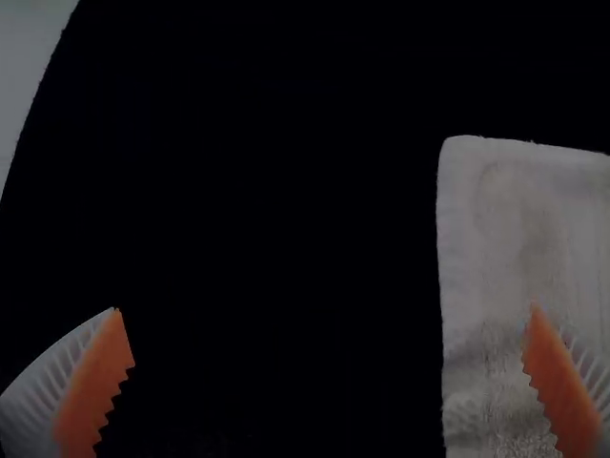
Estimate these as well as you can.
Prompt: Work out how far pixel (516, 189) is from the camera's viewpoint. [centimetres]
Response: 25.1 centimetres

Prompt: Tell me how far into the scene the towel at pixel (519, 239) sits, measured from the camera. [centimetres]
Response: 24.0 centimetres

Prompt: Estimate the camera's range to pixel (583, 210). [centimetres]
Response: 24.2 centimetres

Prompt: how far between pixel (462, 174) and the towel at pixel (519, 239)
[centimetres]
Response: 4.5 centimetres

